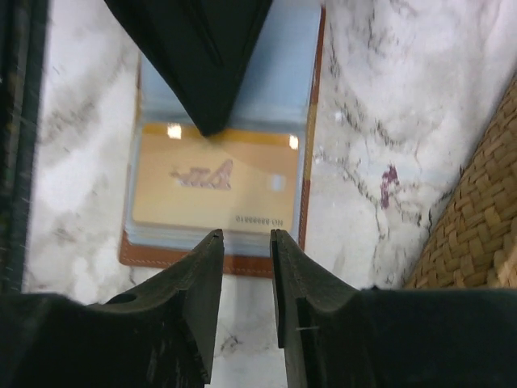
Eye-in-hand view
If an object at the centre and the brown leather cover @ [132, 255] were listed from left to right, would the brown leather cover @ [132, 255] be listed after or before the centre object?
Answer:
Before.
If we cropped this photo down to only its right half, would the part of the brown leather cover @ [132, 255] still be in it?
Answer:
No.
